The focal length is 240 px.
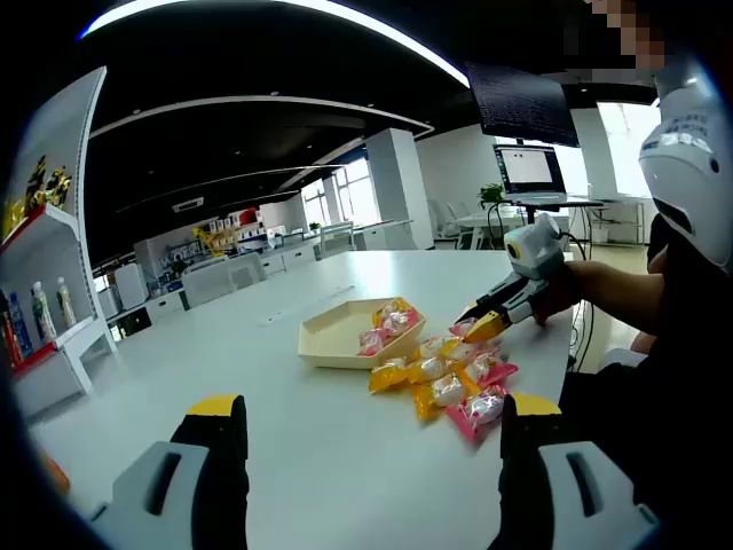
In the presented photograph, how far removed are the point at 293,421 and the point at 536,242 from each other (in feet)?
1.21

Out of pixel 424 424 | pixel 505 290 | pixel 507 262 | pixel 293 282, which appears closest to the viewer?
pixel 424 424

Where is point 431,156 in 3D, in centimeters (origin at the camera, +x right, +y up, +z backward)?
(125.5, 267.2, -471.4)

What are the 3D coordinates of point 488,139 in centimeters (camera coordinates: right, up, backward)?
(224.3, 272.5, -377.3)

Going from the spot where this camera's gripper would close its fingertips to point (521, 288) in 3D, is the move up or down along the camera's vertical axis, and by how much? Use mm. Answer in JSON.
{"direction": "up", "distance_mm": 36}

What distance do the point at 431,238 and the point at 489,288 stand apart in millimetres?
4175

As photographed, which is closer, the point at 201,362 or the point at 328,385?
the point at 328,385

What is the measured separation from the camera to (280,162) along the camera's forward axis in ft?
14.93

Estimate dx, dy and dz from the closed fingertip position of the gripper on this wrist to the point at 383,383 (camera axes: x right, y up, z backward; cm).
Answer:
(1.3, -6.8, -13.2)

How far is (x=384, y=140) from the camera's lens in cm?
396.3

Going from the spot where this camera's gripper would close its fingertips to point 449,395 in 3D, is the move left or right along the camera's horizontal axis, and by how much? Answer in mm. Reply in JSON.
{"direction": "right", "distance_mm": 77}

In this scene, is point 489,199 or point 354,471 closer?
point 354,471

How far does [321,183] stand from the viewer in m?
5.44

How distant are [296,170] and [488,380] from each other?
19.626 ft

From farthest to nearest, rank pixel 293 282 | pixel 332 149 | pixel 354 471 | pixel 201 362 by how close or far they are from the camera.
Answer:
pixel 332 149
pixel 293 282
pixel 201 362
pixel 354 471

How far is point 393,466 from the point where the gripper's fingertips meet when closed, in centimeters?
11.7

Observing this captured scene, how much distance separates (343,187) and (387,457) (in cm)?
571.8

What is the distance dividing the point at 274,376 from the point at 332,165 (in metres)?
5.66

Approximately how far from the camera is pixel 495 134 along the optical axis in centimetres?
67.6

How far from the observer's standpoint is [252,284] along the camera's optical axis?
1117 mm

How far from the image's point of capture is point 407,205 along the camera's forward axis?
4.07 metres

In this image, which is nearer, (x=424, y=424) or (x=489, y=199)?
(x=424, y=424)

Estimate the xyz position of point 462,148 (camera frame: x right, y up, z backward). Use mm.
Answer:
(1807, 2663, -4202)

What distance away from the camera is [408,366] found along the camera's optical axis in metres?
0.29

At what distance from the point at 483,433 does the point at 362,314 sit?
33.7 centimetres

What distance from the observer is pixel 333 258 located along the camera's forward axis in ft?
4.29

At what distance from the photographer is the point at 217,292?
988 mm
